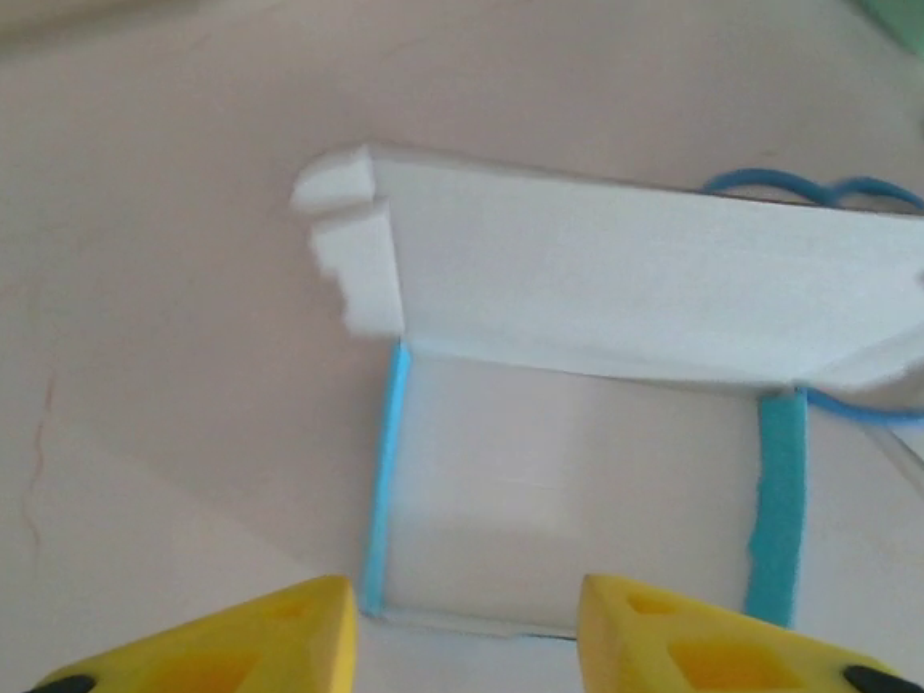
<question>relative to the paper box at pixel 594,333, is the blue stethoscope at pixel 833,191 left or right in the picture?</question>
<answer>Right</answer>
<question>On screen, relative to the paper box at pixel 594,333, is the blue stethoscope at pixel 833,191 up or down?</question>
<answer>Up</answer>
